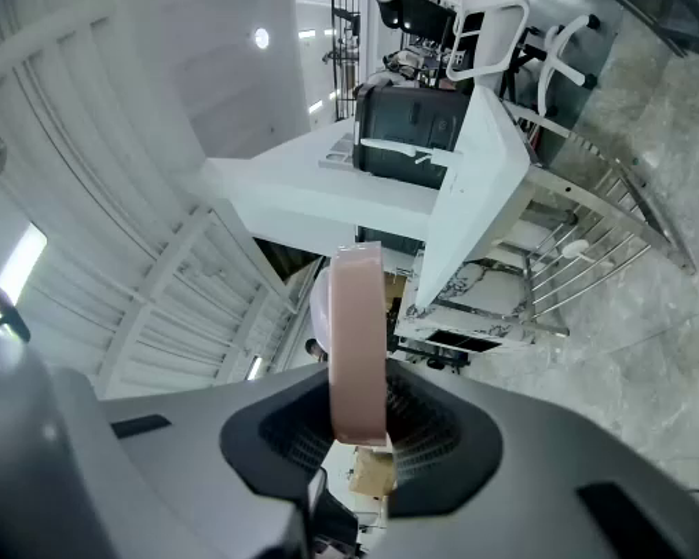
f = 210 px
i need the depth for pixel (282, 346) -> 423.9 cm
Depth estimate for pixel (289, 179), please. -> 119.2 cm
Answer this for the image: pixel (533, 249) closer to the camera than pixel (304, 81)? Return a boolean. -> true
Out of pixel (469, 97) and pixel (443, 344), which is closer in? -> pixel (469, 97)
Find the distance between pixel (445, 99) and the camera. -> 76.8 cm
